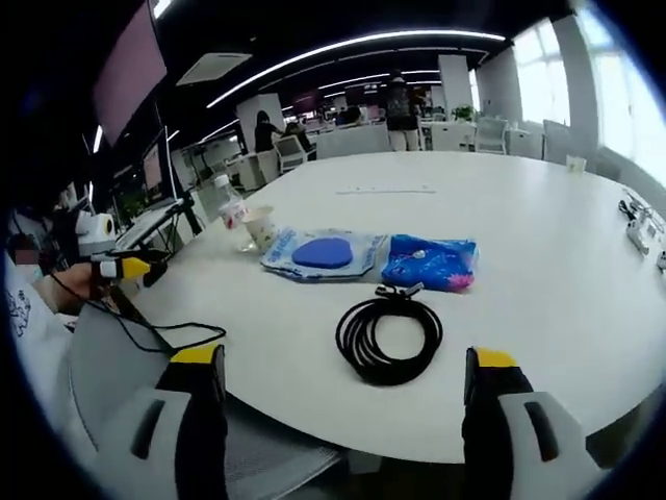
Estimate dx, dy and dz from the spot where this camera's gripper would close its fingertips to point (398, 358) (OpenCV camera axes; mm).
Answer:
(45, 52, 74)

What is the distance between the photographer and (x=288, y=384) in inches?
7.78

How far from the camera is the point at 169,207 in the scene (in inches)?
18.74

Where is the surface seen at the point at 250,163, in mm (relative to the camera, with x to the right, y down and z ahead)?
(-1719, -1681, 3563)

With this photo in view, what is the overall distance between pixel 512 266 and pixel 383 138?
3.624 feet

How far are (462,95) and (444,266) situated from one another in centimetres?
556.6

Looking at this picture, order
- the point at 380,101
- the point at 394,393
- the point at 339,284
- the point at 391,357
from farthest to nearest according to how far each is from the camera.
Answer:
1. the point at 380,101
2. the point at 339,284
3. the point at 391,357
4. the point at 394,393

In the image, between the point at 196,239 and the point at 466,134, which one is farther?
the point at 466,134

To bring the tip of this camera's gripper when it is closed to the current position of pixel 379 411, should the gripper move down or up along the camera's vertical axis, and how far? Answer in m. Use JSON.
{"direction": "down", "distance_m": 0.088}

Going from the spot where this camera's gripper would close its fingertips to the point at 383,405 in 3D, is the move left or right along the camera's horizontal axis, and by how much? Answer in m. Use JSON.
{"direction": "right", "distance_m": 0.026}

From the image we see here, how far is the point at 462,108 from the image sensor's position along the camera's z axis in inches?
98.25

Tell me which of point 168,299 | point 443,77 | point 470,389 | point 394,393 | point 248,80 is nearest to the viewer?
point 470,389

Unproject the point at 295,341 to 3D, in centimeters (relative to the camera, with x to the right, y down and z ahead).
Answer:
(-5.8, 10.5, 24.5)

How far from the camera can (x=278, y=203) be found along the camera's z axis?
2.229 feet

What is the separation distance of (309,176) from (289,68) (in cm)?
446.7

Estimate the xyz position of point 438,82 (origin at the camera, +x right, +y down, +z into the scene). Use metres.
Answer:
(2.247, -4.029, 3.635)

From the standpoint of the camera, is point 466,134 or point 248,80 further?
point 248,80

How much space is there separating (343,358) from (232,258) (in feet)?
1.153

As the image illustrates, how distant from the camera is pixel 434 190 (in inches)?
20.88

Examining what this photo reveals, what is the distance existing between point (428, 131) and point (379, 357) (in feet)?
10.677

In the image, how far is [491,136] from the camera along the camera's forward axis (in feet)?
7.021

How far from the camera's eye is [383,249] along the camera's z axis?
0.323 metres

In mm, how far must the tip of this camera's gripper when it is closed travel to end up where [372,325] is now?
109

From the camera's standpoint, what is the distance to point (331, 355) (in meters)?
0.221

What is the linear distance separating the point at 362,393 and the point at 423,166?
778mm

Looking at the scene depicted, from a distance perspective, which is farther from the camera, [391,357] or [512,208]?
[512,208]

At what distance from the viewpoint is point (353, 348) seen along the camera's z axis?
217 millimetres
